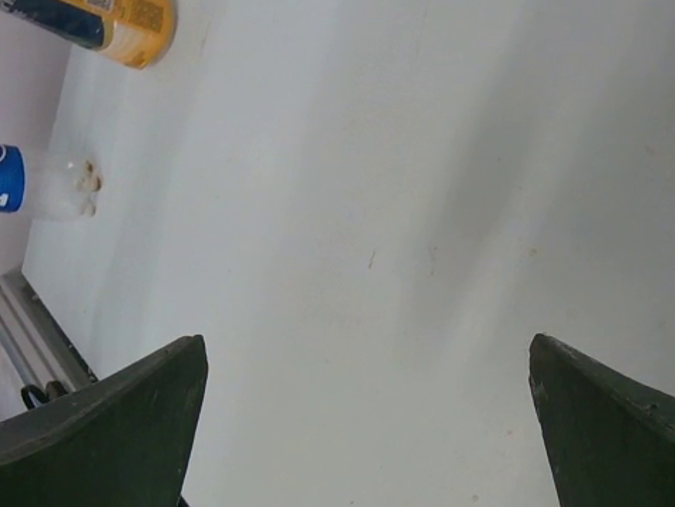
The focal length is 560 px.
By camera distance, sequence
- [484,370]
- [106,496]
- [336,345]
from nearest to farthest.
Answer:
[106,496] < [484,370] < [336,345]

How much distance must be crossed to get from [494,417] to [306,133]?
204 mm

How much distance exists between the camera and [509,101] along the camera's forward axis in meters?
0.260

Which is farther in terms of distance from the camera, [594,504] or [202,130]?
[202,130]

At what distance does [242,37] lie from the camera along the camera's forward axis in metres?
0.405

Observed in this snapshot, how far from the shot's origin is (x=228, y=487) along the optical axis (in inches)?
14.94

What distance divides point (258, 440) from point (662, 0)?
322 mm

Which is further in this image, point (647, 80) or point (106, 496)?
point (647, 80)

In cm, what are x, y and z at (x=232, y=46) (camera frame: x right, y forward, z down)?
(-7.5, 41.2, -14.8)

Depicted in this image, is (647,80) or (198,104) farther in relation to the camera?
(198,104)

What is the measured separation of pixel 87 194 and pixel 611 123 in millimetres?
466

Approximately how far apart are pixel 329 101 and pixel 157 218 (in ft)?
0.657

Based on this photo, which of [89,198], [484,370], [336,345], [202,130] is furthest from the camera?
[89,198]

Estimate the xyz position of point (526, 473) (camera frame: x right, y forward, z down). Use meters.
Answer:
(0.084, 0.239, 0.098)

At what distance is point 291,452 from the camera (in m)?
0.340

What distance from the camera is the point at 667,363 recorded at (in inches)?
8.05

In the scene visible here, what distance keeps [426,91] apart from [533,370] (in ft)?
0.619

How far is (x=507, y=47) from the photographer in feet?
0.862

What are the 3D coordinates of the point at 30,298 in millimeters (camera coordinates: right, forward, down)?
(-352, 656, 52)

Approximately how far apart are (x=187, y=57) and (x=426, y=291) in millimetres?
292

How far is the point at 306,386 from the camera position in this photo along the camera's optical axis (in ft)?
1.102

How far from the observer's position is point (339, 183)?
330 millimetres

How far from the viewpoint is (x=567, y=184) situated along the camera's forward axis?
0.779 feet
